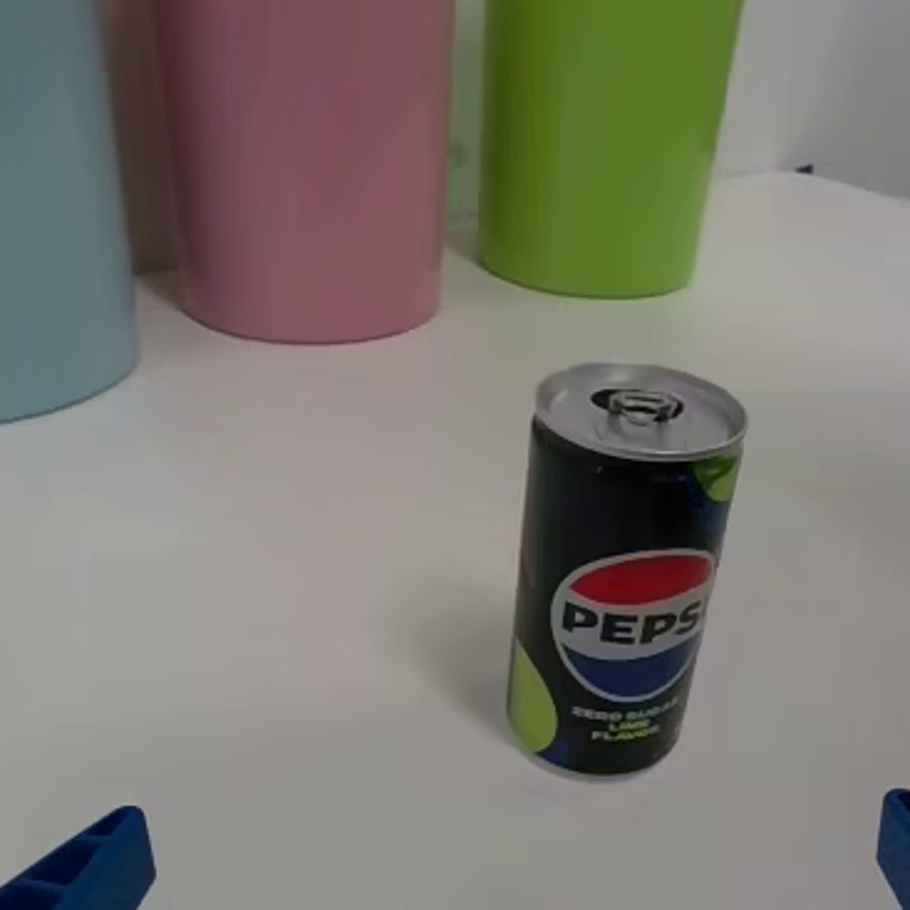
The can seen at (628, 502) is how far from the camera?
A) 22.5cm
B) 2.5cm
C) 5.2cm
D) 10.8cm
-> A)
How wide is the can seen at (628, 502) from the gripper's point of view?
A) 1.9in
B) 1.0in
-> A)
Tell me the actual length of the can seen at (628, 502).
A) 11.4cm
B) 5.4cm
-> A)
